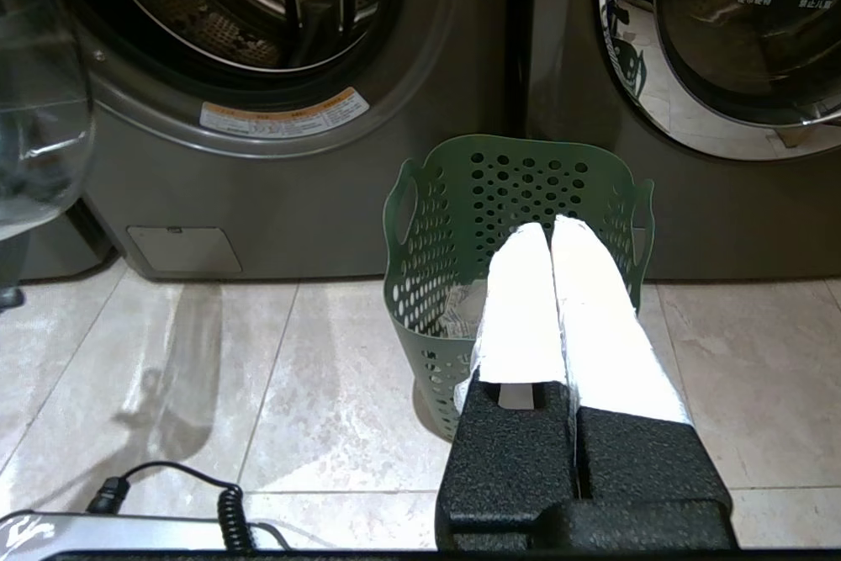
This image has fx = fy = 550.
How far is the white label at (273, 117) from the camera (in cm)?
82.0
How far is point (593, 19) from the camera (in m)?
0.70
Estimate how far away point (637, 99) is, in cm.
76.5
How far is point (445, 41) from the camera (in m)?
0.75
